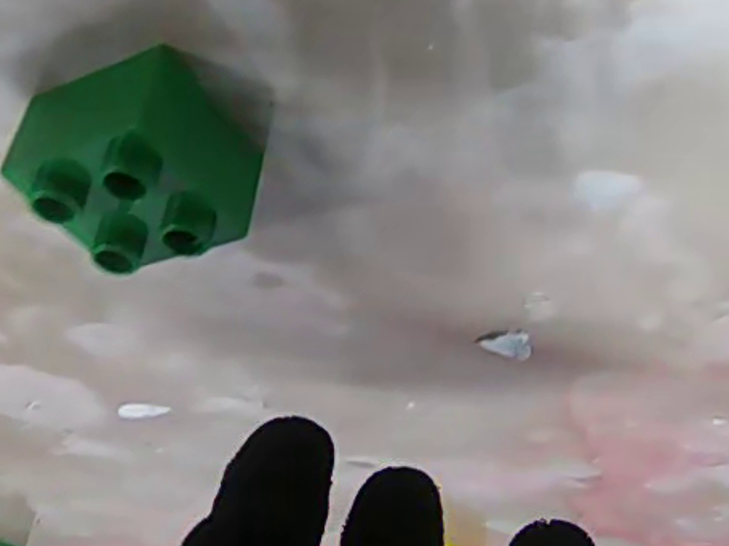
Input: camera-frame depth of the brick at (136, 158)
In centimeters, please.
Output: 13.8 centimeters
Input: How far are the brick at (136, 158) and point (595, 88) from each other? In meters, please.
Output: 0.077 meters
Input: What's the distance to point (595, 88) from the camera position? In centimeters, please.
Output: 15.1 centimeters
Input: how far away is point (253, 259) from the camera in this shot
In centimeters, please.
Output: 19.6 centimeters
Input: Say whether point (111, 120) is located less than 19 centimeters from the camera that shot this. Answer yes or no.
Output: yes
